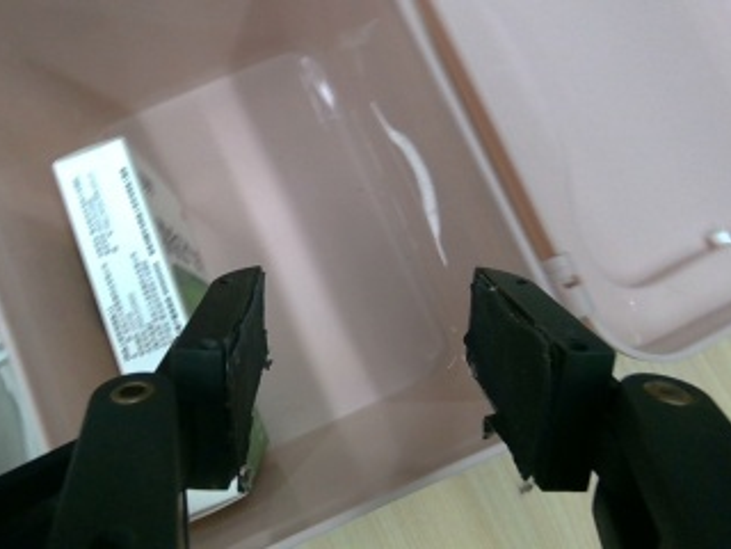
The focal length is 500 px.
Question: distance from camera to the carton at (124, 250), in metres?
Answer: approx. 0.176 m

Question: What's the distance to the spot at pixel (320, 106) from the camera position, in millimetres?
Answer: approx. 287 mm

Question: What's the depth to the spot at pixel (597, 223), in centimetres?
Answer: approx. 19.3 cm

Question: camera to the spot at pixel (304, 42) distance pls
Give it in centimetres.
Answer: approx. 28.0 cm

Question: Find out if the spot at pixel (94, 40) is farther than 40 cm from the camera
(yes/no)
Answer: no

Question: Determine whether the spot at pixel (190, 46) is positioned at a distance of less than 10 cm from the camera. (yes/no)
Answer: no

